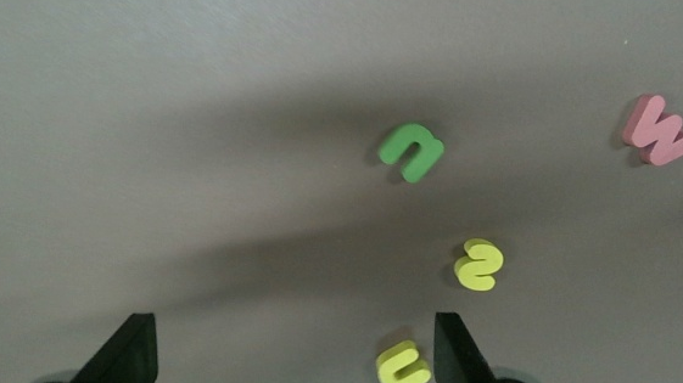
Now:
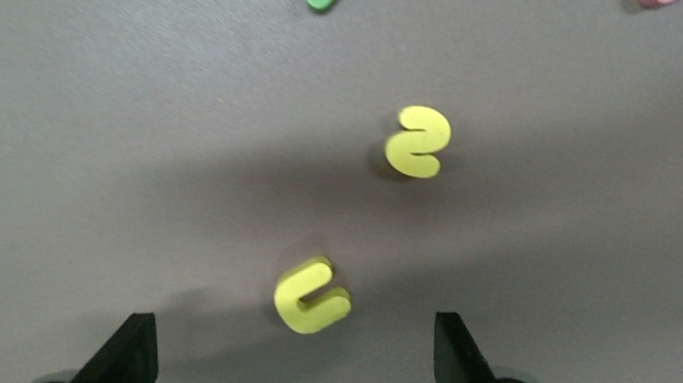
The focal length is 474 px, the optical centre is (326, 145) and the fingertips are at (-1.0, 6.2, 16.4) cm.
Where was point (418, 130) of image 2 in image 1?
[480, 260]
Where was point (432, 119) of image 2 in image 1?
[491, 252]
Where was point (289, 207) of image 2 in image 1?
[386, 309]
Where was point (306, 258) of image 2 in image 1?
[398, 342]
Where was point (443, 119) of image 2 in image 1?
[499, 252]
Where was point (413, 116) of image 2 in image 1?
[477, 250]
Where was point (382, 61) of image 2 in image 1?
[455, 211]
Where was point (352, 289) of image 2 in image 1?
[429, 361]
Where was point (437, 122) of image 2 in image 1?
[494, 254]
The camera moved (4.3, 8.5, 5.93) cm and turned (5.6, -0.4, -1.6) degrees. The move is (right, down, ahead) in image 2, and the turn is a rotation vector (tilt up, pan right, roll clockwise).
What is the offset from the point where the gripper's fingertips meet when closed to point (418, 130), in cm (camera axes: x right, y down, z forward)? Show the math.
Match in image 1: (480, 260)
Lens distortion: small
Without the rotation = (480, 260) rotated by (-5.6, 0.4, 1.6) degrees = (484, 315)
Parallax in y = 315 − 130 = 185 px
Pixels from centre = 315 − 145 = 170 px
Depth = (focal length × move down − pixels from centre × move ahead) ÷ parallax = (474 × 8.5 − 170 × 5.93) ÷ 185 = (4029 − 1008.1) ÷ 185 = 3020.9 ÷ 185 = 16.3 cm
Right of the camera = (x − centre x) × depth ÷ focal length = (418 − 326) × 16.3 ÷ 474 = 3.2 cm
Down from the camera = (y − centre y) × depth ÷ focal length = (130 − 145) × 16.3 ÷ 474 = -0.5 cm
Offset = (right, down, depth) − fingertips = (3.2, -0.5, 16.3) − (-1.0, 6.2, 16.4) = (4.2, -6.7, -0.1) cm
If I closed now, would that point be between the fingertips? no
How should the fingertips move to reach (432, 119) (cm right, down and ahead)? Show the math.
Match in image 1: (491, 252)
Lens distortion: small
Without the rotation = (491, 252) rotated by (-5.6, 0.4, 1.6) degrees = (496, 307)
Parallax in y = 307 − 119 = 188 px
Pixels from centre = 307 − 145 = 162 px
Depth = (focal length × move down − pixels from centre × move ahead) ÷ parallax = (474 × 8.5 − 162 × 5.93) ÷ 188 = (4029 − 960.66) ÷ 188 = 3068.34 ÷ 188 = 16.3 cm
Right of the camera = (x − centre x) × depth ÷ focal length = (432 − 326) × 16.3 ÷ 474 = 3.6 cm
Down from the camera = (y − centre y) × depth ÷ focal length = (119 − 145) × 16.3 ÷ 474 = -0.9 cm
Offset = (right, down, depth) − fingertips = (3.6, -0.9, 16.3) − (-1.0, 6.2, 16.4) = (4.6, -7.1, -0.1) cm
If I closed now, would that point be between the fingertips? no
